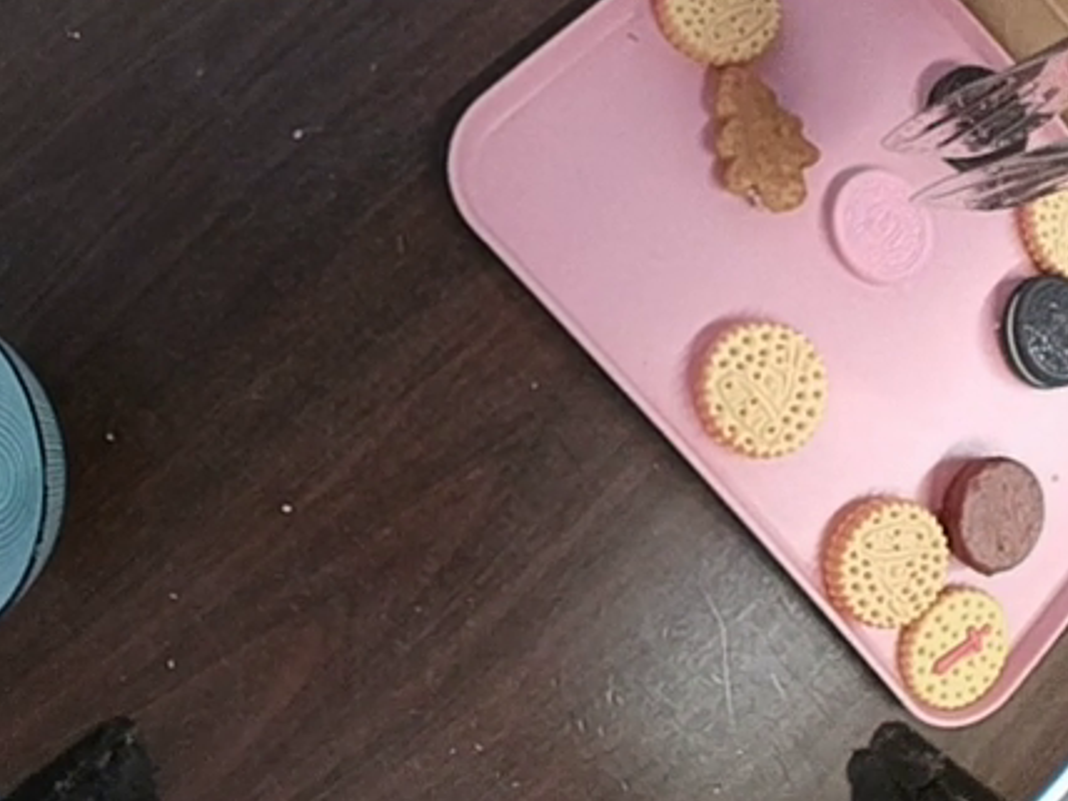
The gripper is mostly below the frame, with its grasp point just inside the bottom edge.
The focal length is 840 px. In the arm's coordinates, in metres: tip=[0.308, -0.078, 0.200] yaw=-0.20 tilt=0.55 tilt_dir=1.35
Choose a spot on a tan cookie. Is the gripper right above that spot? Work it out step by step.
Tan cookie: pixel (759, 383)
Where the gripper would land: (500, 570)
Offset right in the picture ~ 0.089 m
Offset up in the picture ~ 0.064 m
Picture right, in the arm's axes = (cos(yaw), sin(yaw)) = (cos(-0.20), sin(-0.20)) = (0.980, -0.199)
Picture up, in the arm's axes = (-sin(yaw), cos(yaw)) = (0.199, 0.980)
Move = offset right * picture right + offset up * picture up = 0.089 * (0.980, -0.199) + 0.064 * (0.199, 0.980) = (0.100, 0.045) m
Goal = tip + move = (0.308, -0.078) + (0.100, 0.045) = (0.408, -0.033) m
Length of the move = sqrt(0.100**2 + 0.045**2) = 0.110 m
Lined up (within 0.02 m)? 0.110 >= 0.02, so no
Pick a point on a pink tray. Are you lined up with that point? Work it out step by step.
Pink tray: pixel (582, 160)
Where the gripper would land: (500, 570)
Offset right in the picture ~ 0.029 m
Offset up in the picture ~ 0.144 m
Picture right, in the arm's axes = (cos(yaw), sin(yaw)) = (cos(-0.20), sin(-0.20)) = (0.980, -0.199)
Picture up, in the arm's axes = (-sin(yaw), cos(yaw)) = (0.199, 0.980)
Move = offset right * picture right + offset up * picture up = 0.029 * (0.980, -0.199) + 0.144 * (0.199, 0.980) = (0.057, 0.135) m
Goal = tip + move = (0.308, -0.078) + (0.057, 0.135) = (0.365, 0.057) m
Length of the move = sqrt(0.057**2 + 0.135**2) = 0.147 m
Lined up (within 0.02 m)? 0.147 >= 0.02, so no
